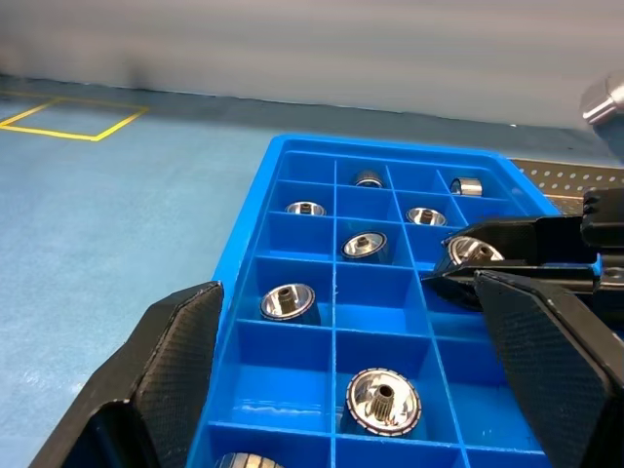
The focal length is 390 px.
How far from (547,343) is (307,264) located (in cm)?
17.7

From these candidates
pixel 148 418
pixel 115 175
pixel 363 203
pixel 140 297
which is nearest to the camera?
pixel 148 418

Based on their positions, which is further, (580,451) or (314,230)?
(314,230)

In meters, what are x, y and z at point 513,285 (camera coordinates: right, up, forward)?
(0.046, -0.011, 0.088)

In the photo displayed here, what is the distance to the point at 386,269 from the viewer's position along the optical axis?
0.800ft

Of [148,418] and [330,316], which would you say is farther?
[330,316]

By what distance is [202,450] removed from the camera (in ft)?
0.464

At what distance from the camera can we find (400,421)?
0.166 m

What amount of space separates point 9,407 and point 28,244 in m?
0.149

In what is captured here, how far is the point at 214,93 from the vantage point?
2.212 ft

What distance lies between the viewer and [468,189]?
35.8cm

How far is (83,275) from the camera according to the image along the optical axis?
274 mm

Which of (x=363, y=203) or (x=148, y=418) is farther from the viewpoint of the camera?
(x=363, y=203)

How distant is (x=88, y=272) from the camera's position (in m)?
0.278

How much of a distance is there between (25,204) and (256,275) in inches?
9.93

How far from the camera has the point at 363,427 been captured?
0.538ft

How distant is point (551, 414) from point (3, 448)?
22.4 centimetres

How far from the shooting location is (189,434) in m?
0.077

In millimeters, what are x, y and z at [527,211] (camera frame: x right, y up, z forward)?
(173, 22, 306)

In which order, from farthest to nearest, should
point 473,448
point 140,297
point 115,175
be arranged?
point 115,175
point 140,297
point 473,448

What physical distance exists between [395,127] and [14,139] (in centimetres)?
52.0

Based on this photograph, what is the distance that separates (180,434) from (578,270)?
6.87 inches

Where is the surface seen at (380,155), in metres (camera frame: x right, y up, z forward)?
(0.067, 0.082, 0.382)
